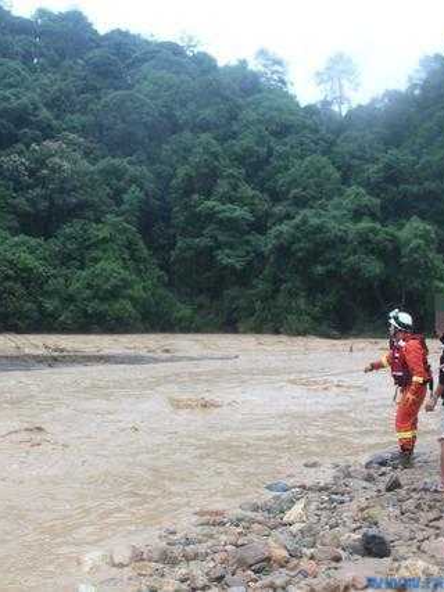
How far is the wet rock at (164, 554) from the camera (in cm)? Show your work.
Endpoints: (143, 555), (179, 555)
Real size ≈ 24.9 cm
Size in the image = 179 - 143 = 36 px
Focal length ≈ 720 px
Depth = focal length * real size / size in the image = 720 * 24.9 / 36 = 498.0 cm
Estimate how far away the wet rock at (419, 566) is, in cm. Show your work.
Endpoints: (393, 569), (439, 569)
Real size ≈ 27.6 cm
Size in the image = 439 - 393 = 46 px
Depth = focal length * real size / size in the image = 720 * 27.6 / 46 = 432.0 cm
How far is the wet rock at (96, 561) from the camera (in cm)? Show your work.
Endpoints: (80, 561), (109, 561)
Real size ≈ 20.6 cm
Size in the image = 109 - 80 = 29 px
Depth = focal length * real size / size in the image = 720 * 20.6 / 29 = 511.4 cm
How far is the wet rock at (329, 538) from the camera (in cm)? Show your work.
Endpoints: (318, 537), (342, 537)
Real size ≈ 17.0 cm
Size in the image = 342 - 318 = 24 px
Depth = focal length * real size / size in the image = 720 * 17.0 / 24 = 510.0 cm
